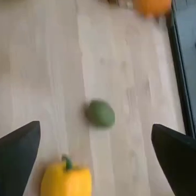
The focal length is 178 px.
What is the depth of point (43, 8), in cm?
34.7
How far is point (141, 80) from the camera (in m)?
0.438
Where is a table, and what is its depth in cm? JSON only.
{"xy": [4, 82], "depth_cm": 29.4}
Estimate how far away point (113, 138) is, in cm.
37.4
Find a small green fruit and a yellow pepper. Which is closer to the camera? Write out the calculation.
Small green fruit: at (100, 113), depth: about 32.4 cm
Yellow pepper: at (66, 178), depth: about 24.9 cm
Compare the depths: 24.9 < 32.4
Closer: yellow pepper
